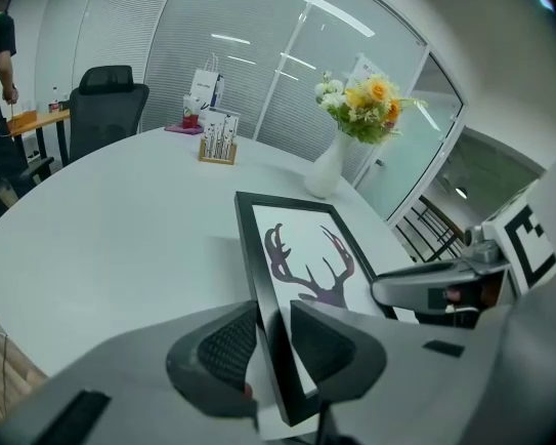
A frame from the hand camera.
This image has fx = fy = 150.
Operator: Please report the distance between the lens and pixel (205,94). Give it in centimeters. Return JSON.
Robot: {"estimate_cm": 53.4}
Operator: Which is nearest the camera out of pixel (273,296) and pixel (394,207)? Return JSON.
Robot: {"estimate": "pixel (273,296)"}
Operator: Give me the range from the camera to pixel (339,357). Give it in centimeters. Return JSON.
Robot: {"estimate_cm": 5.8}
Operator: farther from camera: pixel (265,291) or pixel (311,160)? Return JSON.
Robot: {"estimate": "pixel (311,160)"}
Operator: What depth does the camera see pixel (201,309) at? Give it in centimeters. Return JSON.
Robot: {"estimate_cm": 13.1}
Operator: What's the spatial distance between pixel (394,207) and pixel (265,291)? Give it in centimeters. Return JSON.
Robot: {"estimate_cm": 222.6}
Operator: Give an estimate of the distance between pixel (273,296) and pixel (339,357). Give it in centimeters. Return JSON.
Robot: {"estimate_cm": 6.6}
